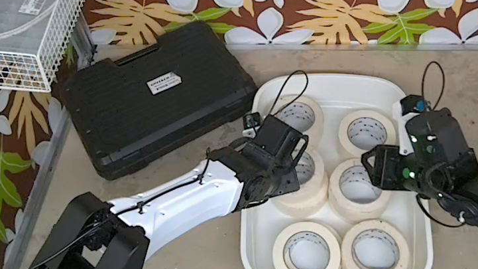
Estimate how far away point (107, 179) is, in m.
0.98
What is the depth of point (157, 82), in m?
1.07
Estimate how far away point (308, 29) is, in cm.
123.3
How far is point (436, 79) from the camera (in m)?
1.19
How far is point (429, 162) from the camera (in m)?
0.64
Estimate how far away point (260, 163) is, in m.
0.71
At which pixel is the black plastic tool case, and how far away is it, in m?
(139, 105), 1.041 m
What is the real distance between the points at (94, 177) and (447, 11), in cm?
89.2
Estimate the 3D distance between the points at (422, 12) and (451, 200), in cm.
68.7
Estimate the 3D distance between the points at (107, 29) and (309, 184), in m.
0.69
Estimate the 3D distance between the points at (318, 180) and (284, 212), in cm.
9.9
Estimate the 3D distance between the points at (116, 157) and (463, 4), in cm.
86.2
